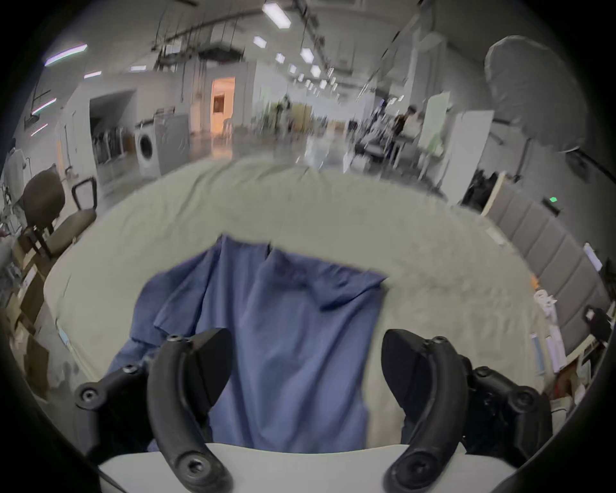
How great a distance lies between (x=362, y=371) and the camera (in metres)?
0.205

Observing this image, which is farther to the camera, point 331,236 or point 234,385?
point 331,236

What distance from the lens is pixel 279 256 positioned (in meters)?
0.318

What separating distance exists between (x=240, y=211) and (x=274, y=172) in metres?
0.380

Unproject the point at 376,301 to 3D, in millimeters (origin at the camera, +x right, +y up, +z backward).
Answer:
(116, -94, -291)

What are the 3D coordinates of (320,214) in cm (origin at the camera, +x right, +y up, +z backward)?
(3.6, 9.1, -50.6)

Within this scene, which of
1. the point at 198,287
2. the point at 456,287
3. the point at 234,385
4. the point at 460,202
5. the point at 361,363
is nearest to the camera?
the point at 234,385

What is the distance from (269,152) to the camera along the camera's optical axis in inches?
126.31

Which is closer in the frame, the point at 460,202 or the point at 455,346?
the point at 455,346

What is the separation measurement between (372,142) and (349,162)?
92.3cm

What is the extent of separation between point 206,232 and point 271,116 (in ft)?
20.658

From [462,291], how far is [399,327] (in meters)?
0.264

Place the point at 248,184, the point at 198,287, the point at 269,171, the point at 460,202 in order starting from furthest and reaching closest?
the point at 460,202 > the point at 269,171 > the point at 248,184 > the point at 198,287

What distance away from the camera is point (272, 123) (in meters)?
4.981

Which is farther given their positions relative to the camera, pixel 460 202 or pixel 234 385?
pixel 460 202

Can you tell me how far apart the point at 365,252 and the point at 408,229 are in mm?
247

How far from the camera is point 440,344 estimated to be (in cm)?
6.2

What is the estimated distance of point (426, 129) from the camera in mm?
3011

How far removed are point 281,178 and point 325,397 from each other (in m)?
0.707

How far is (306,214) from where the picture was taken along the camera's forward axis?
19.40 inches

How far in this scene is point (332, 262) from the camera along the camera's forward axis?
0.361 metres

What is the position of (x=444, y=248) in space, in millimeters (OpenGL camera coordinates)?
(450, -4, -495)

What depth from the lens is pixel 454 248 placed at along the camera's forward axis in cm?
51.0
